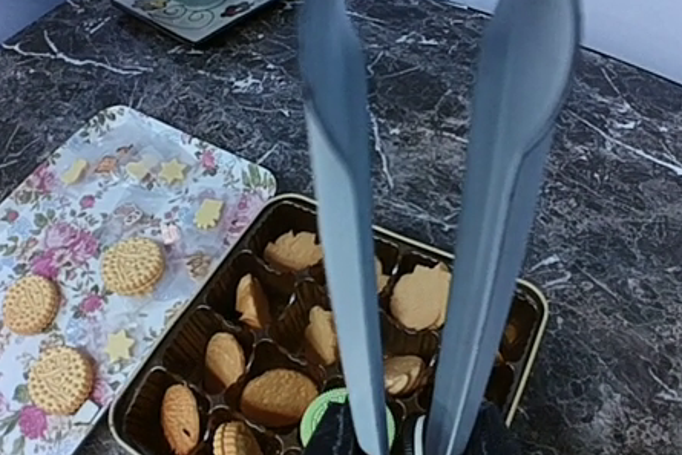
[request] Reading the image from its top edge downward, does the pale biscuit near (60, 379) come after the golden cookie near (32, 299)?
[reply] yes
[request] Looking at a transparency of this image from its reverse side, is the golden cookie to the left or right?
[reply] right
[request] Is the pale biscuit neither right of the centre nor in the exact middle of the photo?
[reply] yes
[request] If this photo were flipped vertically, would the golden cookie appear on the left or right side of the gripper?
[reply] left
[request] Cutting away the image from the bottom up, is the golden cookie gone before the pale biscuit?
[reply] no
